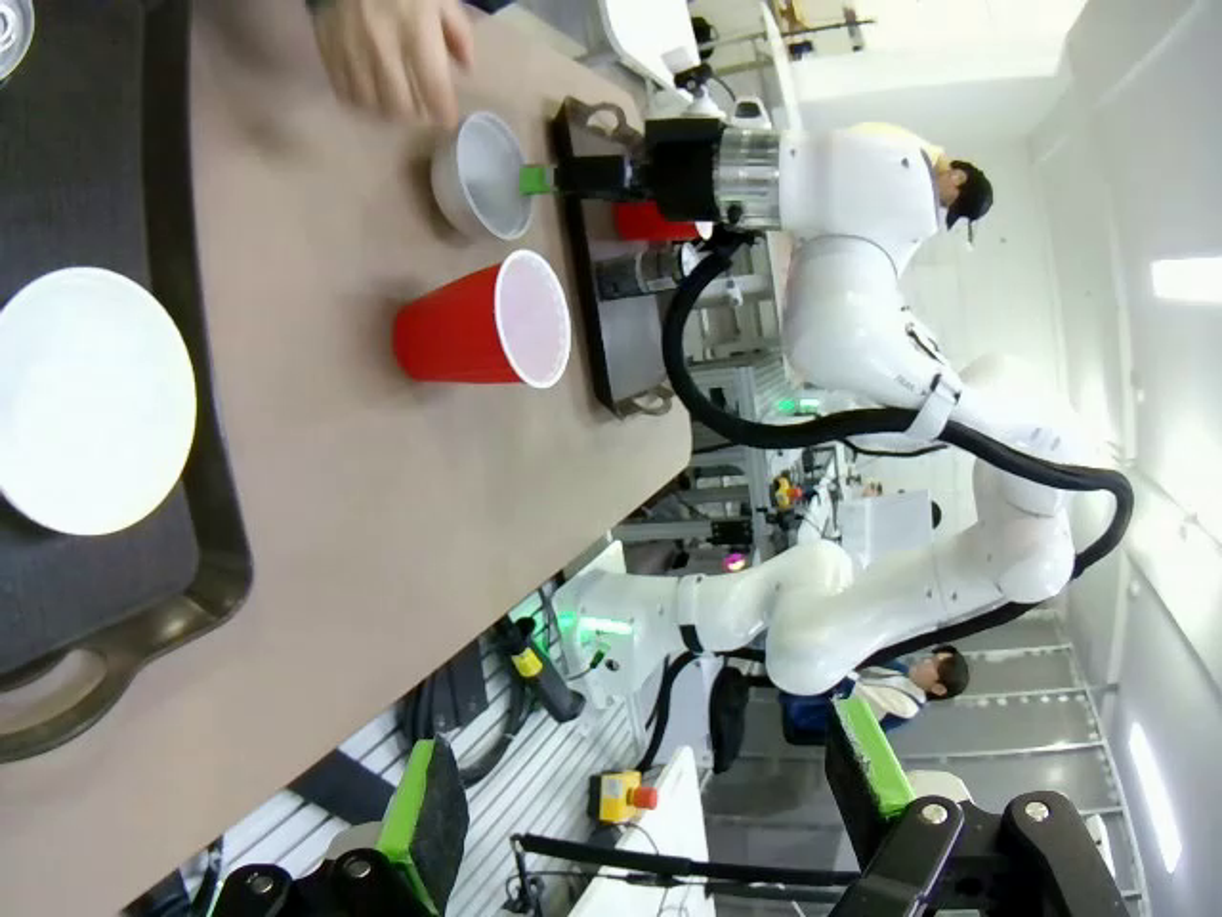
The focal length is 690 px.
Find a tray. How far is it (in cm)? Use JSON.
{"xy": [90, 606], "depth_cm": 28.7}
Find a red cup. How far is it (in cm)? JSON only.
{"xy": [493, 325], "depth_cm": 47.8}
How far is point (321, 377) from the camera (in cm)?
48.3
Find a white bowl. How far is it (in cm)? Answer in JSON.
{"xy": [478, 163], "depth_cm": 59.2}
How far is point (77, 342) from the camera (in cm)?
26.7
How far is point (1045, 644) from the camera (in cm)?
379.1
